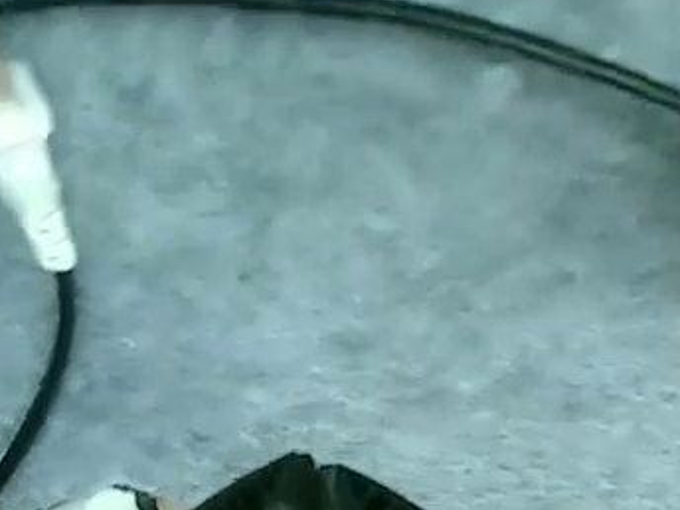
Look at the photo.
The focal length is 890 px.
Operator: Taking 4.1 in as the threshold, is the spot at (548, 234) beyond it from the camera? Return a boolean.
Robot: True
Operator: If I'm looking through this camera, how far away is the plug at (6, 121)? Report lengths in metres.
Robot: 0.166 m
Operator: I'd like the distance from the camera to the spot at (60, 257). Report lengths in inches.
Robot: 7.4 in
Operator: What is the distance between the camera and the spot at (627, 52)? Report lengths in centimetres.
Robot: 14.6 cm
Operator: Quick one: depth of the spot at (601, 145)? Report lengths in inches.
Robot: 6.1 in
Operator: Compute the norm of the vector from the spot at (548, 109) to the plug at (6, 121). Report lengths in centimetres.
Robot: 9.6 cm
